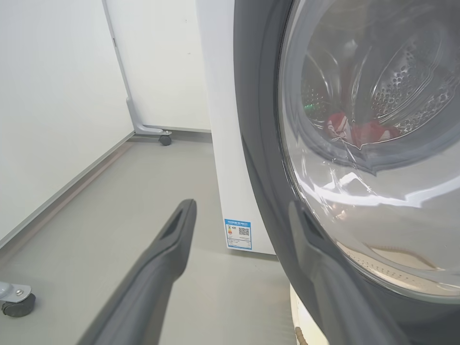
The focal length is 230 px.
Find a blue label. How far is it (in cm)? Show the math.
Position in the image: (238, 234)
Edges: (226, 235), (251, 233)
Apparent size = sqrt((251 - 226)**2 + (235 - 233)**2) = 25 px
Real size ~ 6.4 cm
Distance = focal length * real size / apparent size = 230 * 6.4 / 25 = 58.9 cm
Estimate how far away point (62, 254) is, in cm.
63.9
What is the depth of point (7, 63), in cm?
57.1
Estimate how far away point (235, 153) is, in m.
0.433
